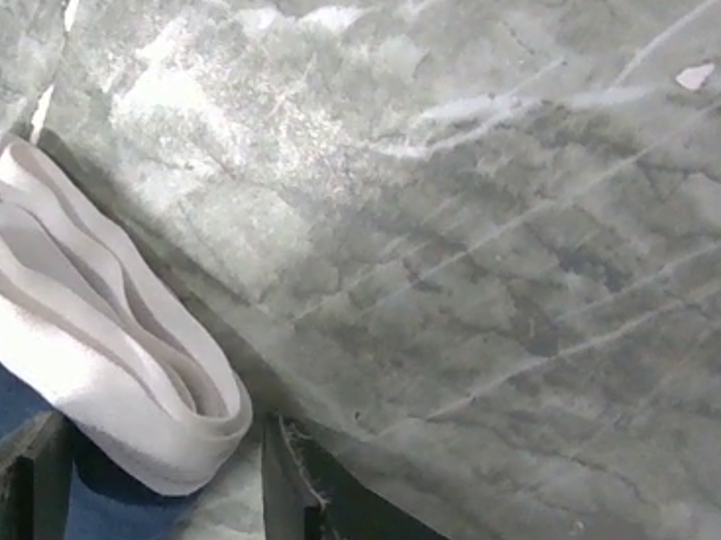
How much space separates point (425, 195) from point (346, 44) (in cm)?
2.4

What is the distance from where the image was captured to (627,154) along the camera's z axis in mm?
114

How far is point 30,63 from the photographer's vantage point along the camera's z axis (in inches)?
5.68

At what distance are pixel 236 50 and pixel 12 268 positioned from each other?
0.052m

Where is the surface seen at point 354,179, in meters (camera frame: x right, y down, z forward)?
(-0.001, -0.013, 0.129)

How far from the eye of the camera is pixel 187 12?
5.10 inches

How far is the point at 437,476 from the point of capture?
0.463 ft

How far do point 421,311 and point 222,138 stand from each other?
41 mm

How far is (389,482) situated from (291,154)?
57 millimetres

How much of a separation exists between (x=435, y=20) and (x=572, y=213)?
0.031m

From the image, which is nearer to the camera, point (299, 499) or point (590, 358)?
point (299, 499)

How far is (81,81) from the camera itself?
141 millimetres

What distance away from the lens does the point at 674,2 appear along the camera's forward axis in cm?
10.6

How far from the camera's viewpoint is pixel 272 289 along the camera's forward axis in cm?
14.1

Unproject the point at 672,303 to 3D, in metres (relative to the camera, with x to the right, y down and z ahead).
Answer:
(0.039, 0.005, 0.118)

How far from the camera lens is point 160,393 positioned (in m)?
0.133

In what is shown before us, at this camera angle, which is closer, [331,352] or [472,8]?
[472,8]

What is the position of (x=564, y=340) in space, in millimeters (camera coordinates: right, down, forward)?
(28, 10, 125)

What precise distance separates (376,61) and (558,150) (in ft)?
0.088

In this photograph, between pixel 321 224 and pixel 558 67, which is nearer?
pixel 558 67

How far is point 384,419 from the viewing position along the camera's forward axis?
14.1cm
